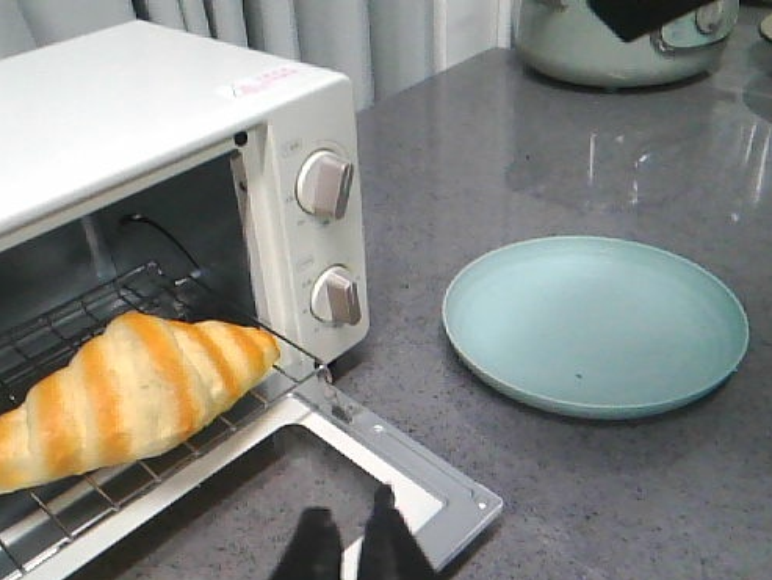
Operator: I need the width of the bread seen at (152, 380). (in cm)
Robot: Around 6.2 centimetres, I'd say.
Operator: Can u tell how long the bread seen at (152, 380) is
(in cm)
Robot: Somewhere around 13.0 centimetres.
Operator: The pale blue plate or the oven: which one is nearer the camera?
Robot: Should be the oven.
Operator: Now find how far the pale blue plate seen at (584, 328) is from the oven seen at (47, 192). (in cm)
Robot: Somewhere around 37.2 centimetres.
